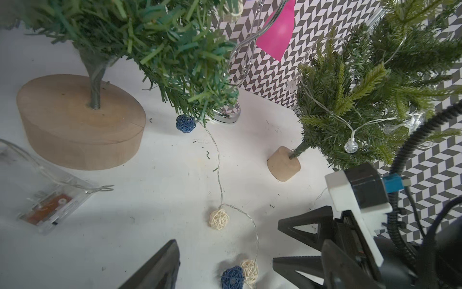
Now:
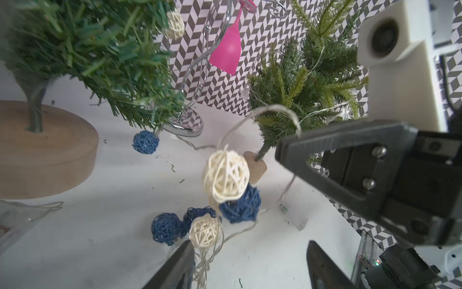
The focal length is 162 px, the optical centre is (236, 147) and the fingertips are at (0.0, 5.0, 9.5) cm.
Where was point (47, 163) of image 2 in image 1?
[103, 142]
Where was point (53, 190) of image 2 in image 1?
[105, 165]
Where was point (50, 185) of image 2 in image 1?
[103, 161]
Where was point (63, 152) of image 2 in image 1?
[116, 132]
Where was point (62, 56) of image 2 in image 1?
[122, 40]
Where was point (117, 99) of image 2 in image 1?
[167, 85]
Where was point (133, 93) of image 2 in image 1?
[186, 85]
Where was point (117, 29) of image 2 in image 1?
[178, 10]
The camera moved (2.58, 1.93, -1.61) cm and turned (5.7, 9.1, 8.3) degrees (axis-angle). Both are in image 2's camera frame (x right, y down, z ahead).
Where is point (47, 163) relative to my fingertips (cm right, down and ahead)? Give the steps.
Match in image 1: (103, 142)
Lens distortion: small, but non-square pixels can throw off triangulation
Depth: about 17.8 cm
Right of the camera = (x - centre x) * depth / focal length = (47 - 236) * 17.8 / 162 = -20.8 cm
Down from the camera = (y - centre y) * depth / focal length = (163 - 147) * 17.8 / 162 = 1.8 cm
From the fingertips = (right, down, depth) - fingertips = (-20.8, 1.8, 17.8) - (0.0, 5.0, 9.5) = (-20.8, -3.2, 8.3) cm
Between the fingers? no
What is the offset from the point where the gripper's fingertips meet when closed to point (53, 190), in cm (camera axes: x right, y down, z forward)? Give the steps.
Match in image 1: (105, 165)
Lens distortion: small, but non-square pixels can throw off triangulation
Depth: about 19.7 cm
Right of the camera: about -22.5 cm
Down from the camera: about 4.9 cm
From the fingertips = (right, down, depth) - fingertips = (-22.5, 4.9, 19.7) - (0.0, 5.0, 9.5) = (-22.5, -0.1, 10.2) cm
Between the fingers? no
